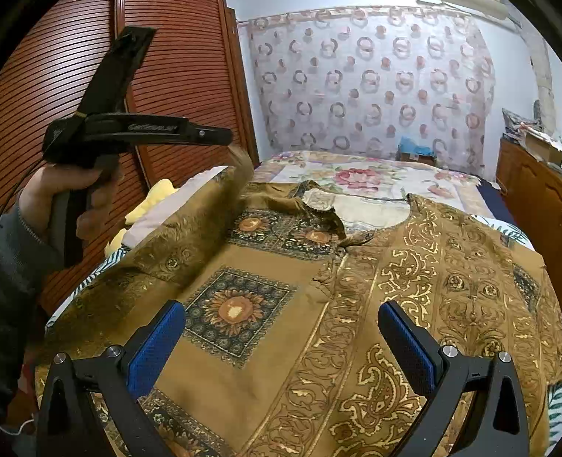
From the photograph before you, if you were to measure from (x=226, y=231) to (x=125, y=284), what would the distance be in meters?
0.185

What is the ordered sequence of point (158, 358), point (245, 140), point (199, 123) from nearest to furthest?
point (158, 358) < point (199, 123) < point (245, 140)

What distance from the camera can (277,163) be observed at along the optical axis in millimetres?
1371

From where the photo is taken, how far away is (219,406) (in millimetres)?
147

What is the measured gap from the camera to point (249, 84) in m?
1.911

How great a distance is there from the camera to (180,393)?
6.13 inches

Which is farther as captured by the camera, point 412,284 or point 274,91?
point 274,91

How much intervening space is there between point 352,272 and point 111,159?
10.66 inches

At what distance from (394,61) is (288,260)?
198.7 centimetres

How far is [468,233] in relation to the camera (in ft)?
0.855

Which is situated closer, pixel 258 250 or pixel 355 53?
pixel 258 250

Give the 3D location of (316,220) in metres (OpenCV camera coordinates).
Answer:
(0.054, -0.012, 0.343)

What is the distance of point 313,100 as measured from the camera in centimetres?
185.1

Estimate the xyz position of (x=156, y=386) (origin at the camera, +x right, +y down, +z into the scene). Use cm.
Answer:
(-12.4, 15.4, 16.0)

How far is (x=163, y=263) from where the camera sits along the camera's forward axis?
309mm

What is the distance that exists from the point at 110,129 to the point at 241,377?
9.50 inches

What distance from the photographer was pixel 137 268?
29.2cm
